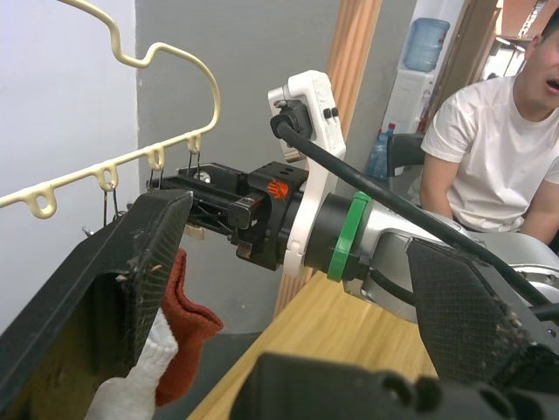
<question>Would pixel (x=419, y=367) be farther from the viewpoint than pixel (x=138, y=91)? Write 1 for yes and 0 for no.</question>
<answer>0</answer>
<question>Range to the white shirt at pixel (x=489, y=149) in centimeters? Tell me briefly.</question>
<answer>Measured from the camera, the white shirt at pixel (x=489, y=149) is 90.3 centimetres away.</answer>
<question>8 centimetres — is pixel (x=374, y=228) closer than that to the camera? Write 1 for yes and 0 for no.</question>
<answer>0</answer>
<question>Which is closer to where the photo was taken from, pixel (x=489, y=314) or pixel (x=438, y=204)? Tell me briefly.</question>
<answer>Weighing pixel (x=489, y=314) against pixel (x=438, y=204) for camera distance, the nearer is pixel (x=489, y=314).</answer>
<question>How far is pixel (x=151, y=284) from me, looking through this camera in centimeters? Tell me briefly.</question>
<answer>The range from the camera to pixel (x=151, y=284) is 7.1 centimetres.</answer>
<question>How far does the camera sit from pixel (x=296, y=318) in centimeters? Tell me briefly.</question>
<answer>From the viewpoint of this photo, pixel (x=296, y=318) is 47.0 centimetres away.</answer>
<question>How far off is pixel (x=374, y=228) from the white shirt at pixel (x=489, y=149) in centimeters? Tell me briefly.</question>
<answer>The white shirt at pixel (x=489, y=149) and pixel (x=374, y=228) are 89.3 centimetres apart.</answer>
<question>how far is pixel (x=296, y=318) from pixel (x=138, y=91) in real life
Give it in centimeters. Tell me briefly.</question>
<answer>In the real scene, pixel (x=138, y=91) and pixel (x=296, y=318) are separated by 72.4 centimetres, point to point.</answer>
